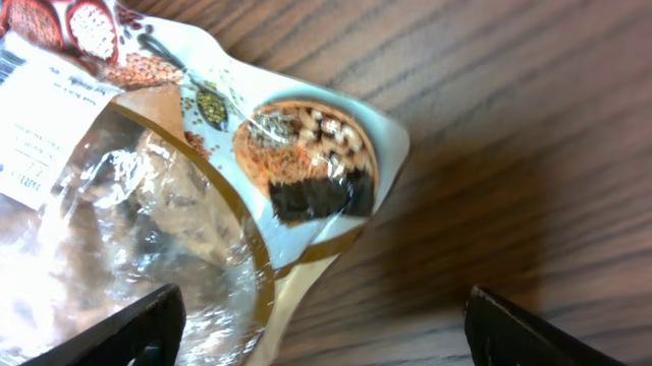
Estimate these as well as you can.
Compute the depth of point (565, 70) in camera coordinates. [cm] 8.9 centimeters
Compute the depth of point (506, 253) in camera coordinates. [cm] 9.7 centimeters
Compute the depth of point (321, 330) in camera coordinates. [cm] 11.6 centimeters
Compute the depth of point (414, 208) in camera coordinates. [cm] 10.3 centimeters
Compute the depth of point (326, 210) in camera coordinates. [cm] 10.5 centimeters
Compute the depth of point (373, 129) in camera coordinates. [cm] 10.2 centimeters
